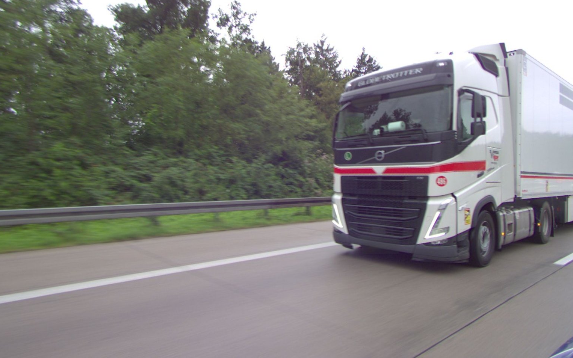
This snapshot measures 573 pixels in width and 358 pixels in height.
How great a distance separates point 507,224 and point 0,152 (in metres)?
14.6

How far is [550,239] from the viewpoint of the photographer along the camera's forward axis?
30.6 feet

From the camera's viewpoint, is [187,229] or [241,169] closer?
[187,229]

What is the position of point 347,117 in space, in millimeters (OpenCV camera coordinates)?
(1220, -1207, 7681)

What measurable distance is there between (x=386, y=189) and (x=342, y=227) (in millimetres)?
1321

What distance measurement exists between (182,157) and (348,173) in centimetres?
1264

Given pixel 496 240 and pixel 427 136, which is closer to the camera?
pixel 427 136

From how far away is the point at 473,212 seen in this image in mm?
6264

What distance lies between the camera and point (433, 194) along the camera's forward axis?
6218 millimetres

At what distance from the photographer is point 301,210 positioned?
14.0 m

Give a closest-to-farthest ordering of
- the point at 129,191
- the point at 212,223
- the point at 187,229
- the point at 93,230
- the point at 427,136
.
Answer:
the point at 427,136
the point at 93,230
the point at 187,229
the point at 212,223
the point at 129,191

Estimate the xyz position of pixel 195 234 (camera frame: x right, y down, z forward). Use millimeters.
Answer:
(-2314, 1364, 9384)

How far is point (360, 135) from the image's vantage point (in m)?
7.18

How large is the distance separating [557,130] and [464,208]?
520 centimetres

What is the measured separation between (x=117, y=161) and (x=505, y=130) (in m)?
12.9

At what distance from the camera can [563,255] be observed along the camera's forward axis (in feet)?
25.6

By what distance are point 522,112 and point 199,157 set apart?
13.5m

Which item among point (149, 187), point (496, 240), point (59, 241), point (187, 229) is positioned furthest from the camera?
point (149, 187)

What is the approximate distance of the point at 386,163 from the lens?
6.72 m

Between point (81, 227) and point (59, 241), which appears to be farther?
point (81, 227)

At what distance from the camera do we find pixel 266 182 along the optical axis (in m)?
17.0

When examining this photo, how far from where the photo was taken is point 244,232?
9.74 m

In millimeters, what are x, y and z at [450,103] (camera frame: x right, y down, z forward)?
(2610, -1165, 6164)
